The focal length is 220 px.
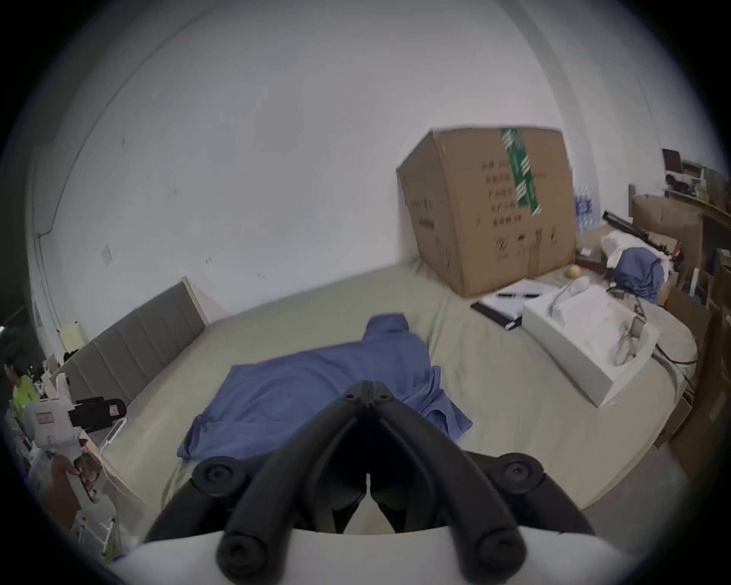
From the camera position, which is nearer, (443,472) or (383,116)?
(443,472)

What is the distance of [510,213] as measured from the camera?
52.3 cm

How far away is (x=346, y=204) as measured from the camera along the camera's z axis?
1090mm

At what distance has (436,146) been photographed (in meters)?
0.468

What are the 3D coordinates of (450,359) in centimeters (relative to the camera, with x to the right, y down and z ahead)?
(18.1, 14.1, 42.2)

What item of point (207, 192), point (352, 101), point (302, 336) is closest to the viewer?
point (302, 336)

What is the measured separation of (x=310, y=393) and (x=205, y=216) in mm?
1286

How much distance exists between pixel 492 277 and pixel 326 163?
0.958 meters

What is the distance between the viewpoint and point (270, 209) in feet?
3.537

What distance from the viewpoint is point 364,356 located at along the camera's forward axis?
48.0cm

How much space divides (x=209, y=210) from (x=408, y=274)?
48.51 inches

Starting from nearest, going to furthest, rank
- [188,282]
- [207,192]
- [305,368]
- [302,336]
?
[305,368] < [302,336] < [207,192] < [188,282]

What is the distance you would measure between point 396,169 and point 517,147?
0.677m

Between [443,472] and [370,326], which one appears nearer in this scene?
[443,472]

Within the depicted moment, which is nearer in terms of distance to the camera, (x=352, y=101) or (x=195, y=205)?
(x=352, y=101)

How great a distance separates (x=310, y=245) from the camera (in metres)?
1.163

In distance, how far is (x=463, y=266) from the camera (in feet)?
1.949

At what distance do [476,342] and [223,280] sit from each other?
4.649ft

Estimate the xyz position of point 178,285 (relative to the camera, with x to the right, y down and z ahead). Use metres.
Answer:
(-1.241, -0.050, 1.093)

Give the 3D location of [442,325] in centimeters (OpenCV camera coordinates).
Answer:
(20.2, 8.6, 53.9)

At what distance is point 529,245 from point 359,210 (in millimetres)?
835

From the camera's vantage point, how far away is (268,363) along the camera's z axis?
0.588 meters

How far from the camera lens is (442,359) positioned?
43.1cm
